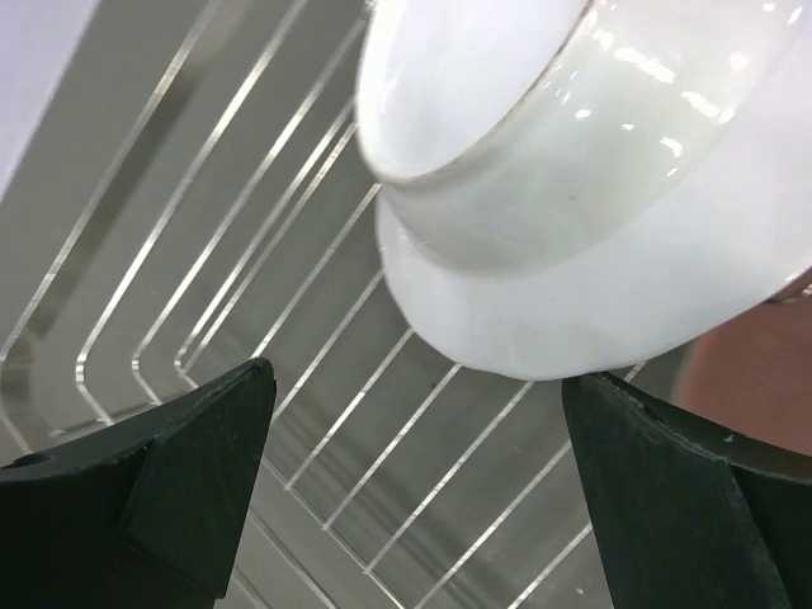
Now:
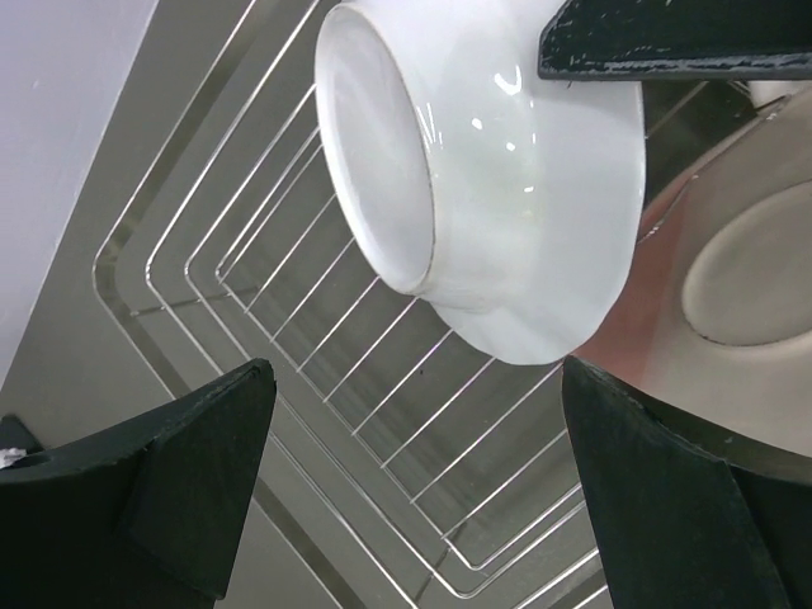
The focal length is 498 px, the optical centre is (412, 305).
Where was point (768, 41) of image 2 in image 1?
moved
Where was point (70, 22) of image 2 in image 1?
out of view
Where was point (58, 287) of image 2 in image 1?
out of view
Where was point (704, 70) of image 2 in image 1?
moved
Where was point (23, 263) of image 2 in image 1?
out of view
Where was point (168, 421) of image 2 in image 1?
on the gripper
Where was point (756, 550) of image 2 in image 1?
on the gripper
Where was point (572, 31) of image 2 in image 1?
out of view
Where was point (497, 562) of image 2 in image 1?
out of view
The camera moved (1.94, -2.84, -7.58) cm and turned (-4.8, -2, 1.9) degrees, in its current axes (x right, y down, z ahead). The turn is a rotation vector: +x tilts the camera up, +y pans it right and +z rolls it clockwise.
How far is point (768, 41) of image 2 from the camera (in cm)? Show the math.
Match in image 1: it moved, so can't triangulate
Depth ≈ 9.6 cm
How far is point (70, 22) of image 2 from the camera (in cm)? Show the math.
Match in image 1: out of view, so can't triangulate
Depth ≈ 37.4 cm
